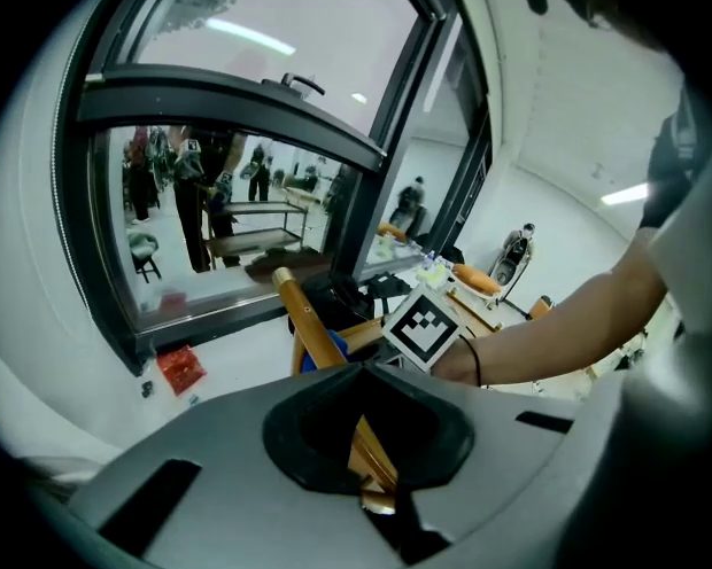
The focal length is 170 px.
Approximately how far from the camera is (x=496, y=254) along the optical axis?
254.0 centimetres

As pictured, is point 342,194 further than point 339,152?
Yes

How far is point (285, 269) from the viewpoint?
0.776ft

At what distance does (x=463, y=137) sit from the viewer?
130.8cm

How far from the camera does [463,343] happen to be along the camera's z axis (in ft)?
0.548

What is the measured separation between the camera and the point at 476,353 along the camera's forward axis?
154mm

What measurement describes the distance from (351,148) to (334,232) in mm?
412

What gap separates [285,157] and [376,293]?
0.805 metres

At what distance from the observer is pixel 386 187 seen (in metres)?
0.648

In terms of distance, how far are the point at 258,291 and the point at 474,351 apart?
2.517 feet

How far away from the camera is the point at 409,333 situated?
17.0cm

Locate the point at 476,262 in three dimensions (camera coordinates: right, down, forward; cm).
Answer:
(213.4, -39.2, 270.1)

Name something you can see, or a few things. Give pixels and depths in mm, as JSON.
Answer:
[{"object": "rail", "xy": [314, 334], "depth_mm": 173}]

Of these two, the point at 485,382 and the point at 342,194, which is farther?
the point at 342,194

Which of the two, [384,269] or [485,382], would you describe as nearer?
[485,382]

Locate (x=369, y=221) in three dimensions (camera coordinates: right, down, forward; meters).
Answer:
(0.056, -0.267, 0.709)

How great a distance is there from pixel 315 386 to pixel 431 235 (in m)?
2.324

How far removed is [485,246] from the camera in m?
2.546
